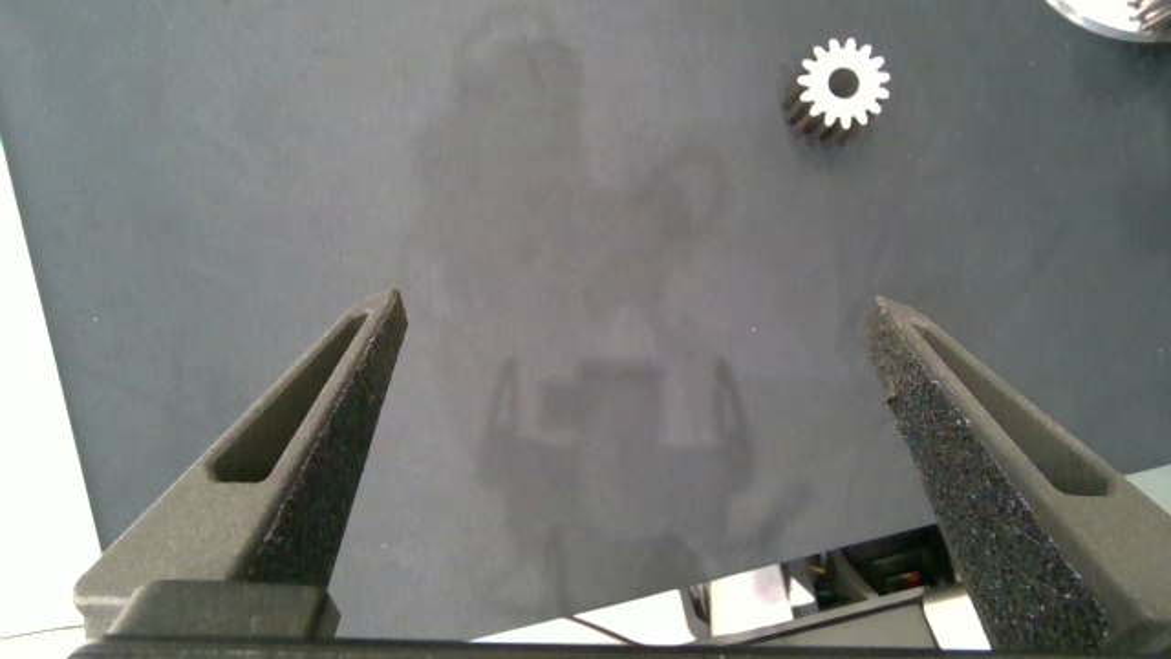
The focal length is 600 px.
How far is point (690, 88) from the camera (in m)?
0.303
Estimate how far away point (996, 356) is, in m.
0.297
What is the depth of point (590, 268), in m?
0.300
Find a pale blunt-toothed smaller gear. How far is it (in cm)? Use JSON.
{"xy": [835, 94], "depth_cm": 29.3}
